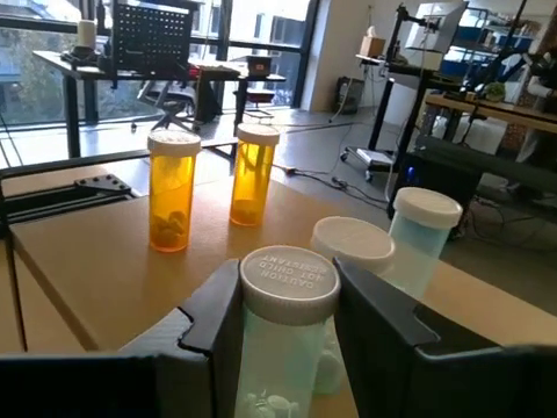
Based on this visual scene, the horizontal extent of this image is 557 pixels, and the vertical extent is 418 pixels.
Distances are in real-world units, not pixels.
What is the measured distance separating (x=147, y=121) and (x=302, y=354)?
374.0 centimetres

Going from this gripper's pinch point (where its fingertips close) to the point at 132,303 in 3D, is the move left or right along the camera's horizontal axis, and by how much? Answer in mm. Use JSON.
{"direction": "left", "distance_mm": 68}

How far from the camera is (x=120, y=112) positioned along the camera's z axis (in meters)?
3.376

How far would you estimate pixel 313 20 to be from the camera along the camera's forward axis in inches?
183.62

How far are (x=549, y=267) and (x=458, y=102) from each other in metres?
1.169

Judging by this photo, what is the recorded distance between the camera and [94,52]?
6.953 feet

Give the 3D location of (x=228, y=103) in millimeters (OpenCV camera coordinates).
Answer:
(-524, -1078, 3839)

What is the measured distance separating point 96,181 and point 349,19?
193.77 inches

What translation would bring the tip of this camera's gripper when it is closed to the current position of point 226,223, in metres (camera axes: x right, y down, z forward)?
(-0.037, -0.009, 0.129)

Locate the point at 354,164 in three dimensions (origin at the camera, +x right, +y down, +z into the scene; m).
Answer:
(0.689, -0.409, 3.502)

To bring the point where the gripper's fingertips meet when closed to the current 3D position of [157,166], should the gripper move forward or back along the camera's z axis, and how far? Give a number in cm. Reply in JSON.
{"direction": "forward", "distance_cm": 7.4}

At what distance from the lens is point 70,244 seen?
0.189 m

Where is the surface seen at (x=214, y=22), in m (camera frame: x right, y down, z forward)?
(-0.656, -1.884, 3.756)

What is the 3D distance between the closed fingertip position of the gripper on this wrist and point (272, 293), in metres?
0.023

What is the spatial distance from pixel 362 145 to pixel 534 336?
402.0 cm

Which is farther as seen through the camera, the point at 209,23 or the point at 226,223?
the point at 209,23

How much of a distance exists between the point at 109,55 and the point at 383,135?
9.395 ft

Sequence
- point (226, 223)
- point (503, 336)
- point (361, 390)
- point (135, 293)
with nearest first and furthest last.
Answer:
point (361, 390) < point (135, 293) < point (503, 336) < point (226, 223)

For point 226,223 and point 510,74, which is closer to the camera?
point 226,223

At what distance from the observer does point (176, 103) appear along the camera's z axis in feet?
10.992

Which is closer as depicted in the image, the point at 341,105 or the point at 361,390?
the point at 361,390

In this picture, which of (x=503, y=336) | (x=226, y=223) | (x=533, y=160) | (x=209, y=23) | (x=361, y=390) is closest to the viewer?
(x=361, y=390)

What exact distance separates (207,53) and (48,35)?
151.8 centimetres

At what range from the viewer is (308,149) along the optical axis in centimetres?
374.0

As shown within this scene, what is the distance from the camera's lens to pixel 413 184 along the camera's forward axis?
2.506 metres

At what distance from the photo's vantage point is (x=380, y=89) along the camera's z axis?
16.536 ft

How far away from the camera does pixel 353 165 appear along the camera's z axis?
11.472ft
